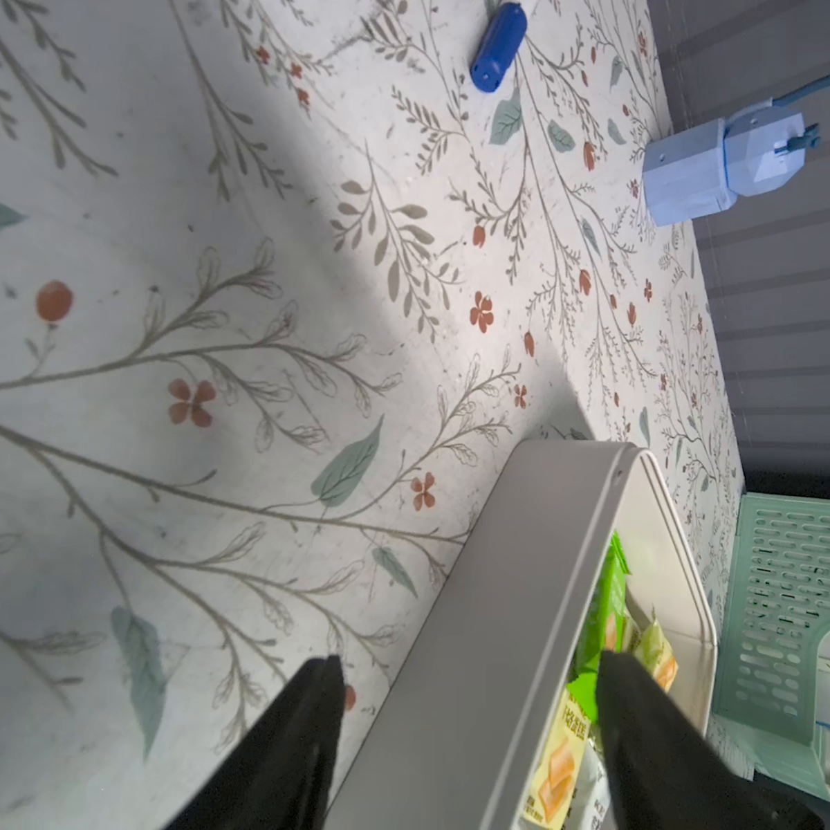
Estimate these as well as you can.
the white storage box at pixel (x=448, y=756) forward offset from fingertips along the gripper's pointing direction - 0.022 m
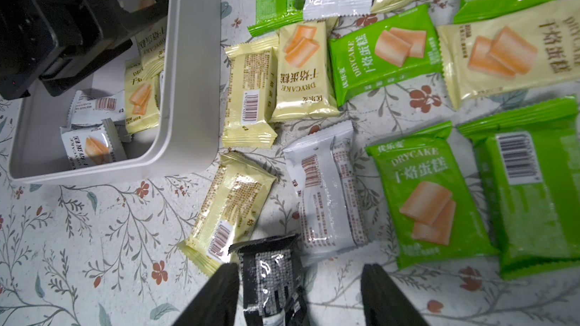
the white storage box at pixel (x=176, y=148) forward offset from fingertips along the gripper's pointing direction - 0.089 m
